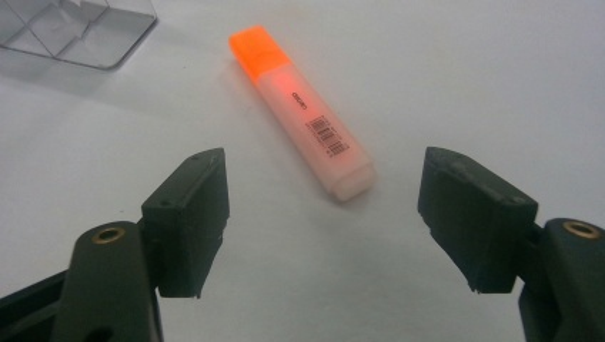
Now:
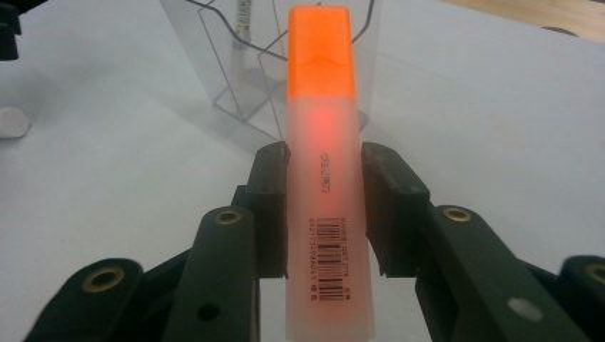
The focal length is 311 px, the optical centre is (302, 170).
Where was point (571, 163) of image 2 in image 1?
[352, 21]
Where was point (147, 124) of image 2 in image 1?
out of view
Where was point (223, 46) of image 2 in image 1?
out of view
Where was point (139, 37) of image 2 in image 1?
out of view
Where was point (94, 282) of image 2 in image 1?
on the gripper
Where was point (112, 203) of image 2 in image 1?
out of view
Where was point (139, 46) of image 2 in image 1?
out of view
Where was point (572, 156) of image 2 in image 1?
[352, 15]
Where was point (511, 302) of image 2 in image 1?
on the gripper
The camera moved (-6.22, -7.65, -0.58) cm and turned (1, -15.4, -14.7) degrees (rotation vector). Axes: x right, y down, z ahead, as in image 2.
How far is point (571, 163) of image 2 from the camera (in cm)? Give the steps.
In image 1: (352, 21)
Lens distortion: small
Without the rotation = (352, 21) rotated by (-1, 15.4, 14.7) degrees = (483, 43)
Shift in y = 43 - 163 = -120 px
Pixels from centre = 43 - 170 = -127 px
Depth = (focal length * move down - pixels from centre * move ahead) / shift = (311 * (-7.65) - (-127) * (-0.58)) / (-120) = (-2379.15 - 73.66) / (-120) = -2452.81 / (-120) = 20.4 cm
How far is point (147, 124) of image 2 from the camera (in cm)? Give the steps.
In image 1: out of view, so can't triangulate
Depth by eye ≈ 26.5 cm
